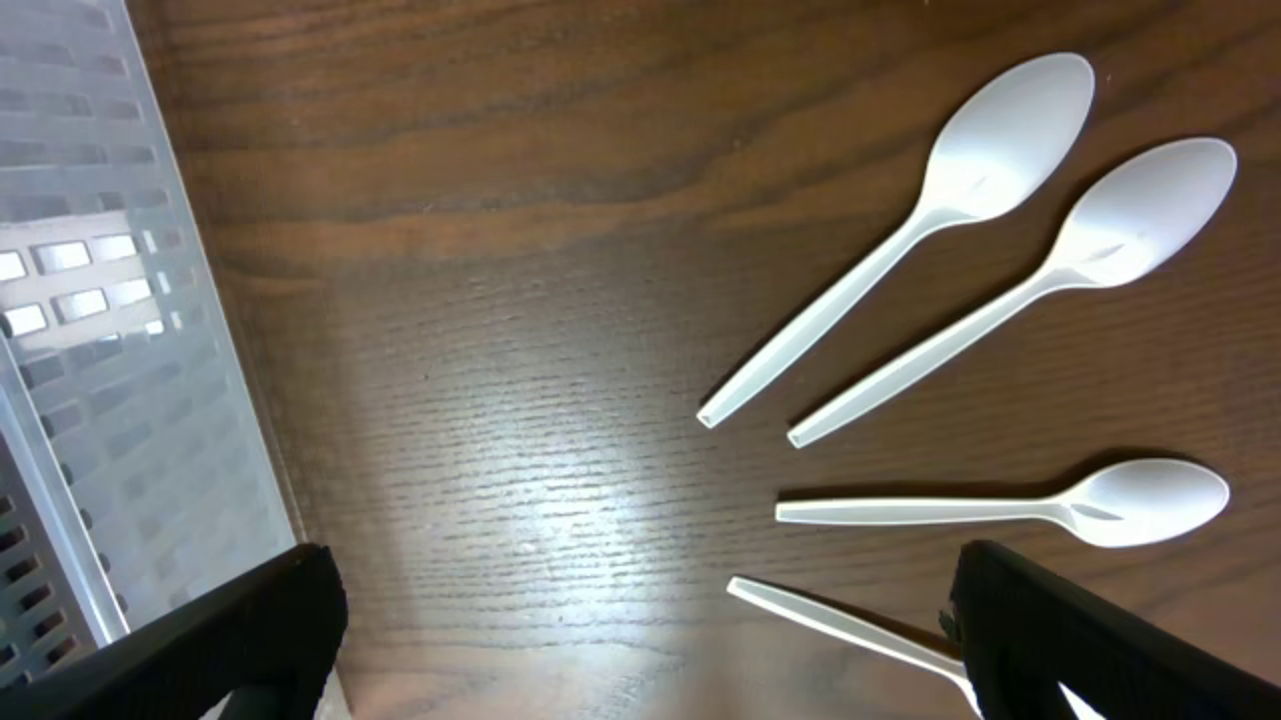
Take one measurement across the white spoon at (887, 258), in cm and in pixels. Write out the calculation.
True span: about 15.5 cm
Endpoints: (739, 407), (1085, 61)
Span in pixels = sqrt((1085 - 739)^2 + (407 - 61)^2) = 489 px
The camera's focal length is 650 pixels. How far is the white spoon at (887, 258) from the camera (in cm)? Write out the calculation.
Distance = focal length * true span / span in pixels = 650 * 15.5 / 489 = 20.6 cm
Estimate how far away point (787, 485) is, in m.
0.249
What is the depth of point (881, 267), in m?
0.221
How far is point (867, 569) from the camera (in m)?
0.258
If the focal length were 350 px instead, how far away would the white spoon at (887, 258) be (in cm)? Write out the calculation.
Distance = focal length * true span / span in pixels = 350 * 15.5 / 489 = 11.1 cm
